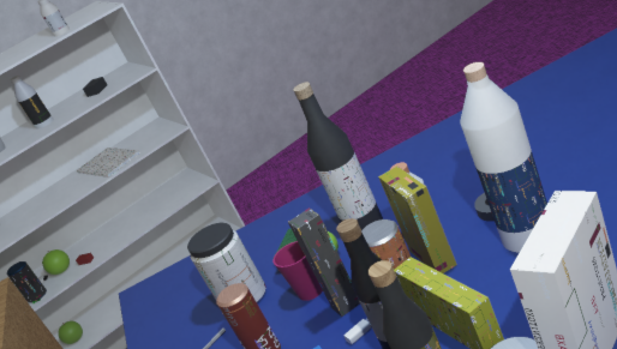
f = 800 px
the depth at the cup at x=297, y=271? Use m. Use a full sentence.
From the viewpoint of this photo, the cup at x=297, y=271 is 1.34 m away.

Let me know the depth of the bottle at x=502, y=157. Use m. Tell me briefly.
The scene depth at the bottle at x=502, y=157 is 1.17 m.

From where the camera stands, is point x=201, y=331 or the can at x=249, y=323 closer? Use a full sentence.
Comparing how far point x=201, y=331 and the can at x=249, y=323 are from the camera, the nearer is the can at x=249, y=323.

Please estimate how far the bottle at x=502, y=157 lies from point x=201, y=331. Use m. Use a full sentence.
The bottle at x=502, y=157 and point x=201, y=331 sit about 0.62 m from each other.

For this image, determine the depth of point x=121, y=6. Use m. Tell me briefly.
Point x=121, y=6 lies at roughly 2.51 m from the camera.

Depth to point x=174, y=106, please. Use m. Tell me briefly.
The distance between the lens and point x=174, y=106 is 2.69 m.

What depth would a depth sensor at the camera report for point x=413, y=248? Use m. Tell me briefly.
The range from the camera to point x=413, y=248 is 1.34 m.

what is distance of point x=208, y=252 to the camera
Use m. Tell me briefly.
Point x=208, y=252 sits 1.37 m from the camera.

